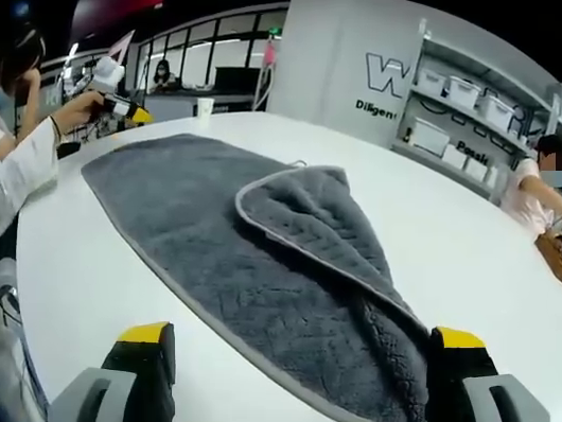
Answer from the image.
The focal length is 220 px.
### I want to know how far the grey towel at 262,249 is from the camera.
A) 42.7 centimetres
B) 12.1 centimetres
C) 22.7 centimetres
C)

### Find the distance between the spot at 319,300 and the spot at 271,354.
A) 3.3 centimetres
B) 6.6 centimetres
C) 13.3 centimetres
B)

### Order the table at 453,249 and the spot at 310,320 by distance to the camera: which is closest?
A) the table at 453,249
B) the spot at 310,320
B)

